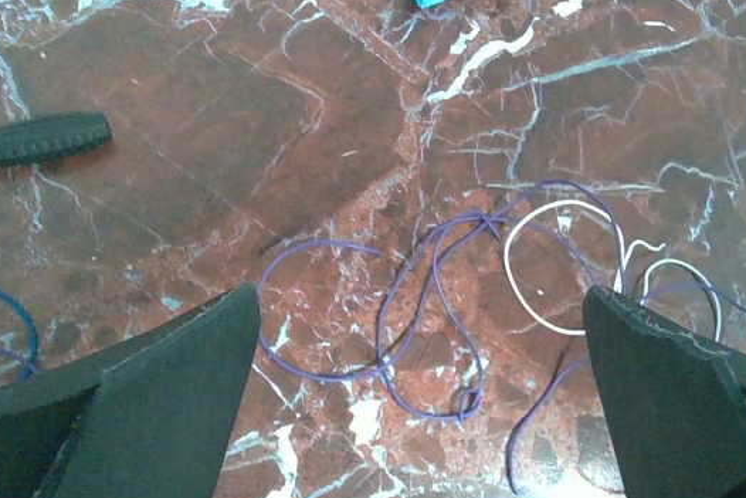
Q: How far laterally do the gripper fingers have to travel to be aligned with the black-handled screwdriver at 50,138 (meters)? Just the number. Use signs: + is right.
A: -0.164
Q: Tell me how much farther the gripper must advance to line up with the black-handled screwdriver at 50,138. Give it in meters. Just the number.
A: 0.109
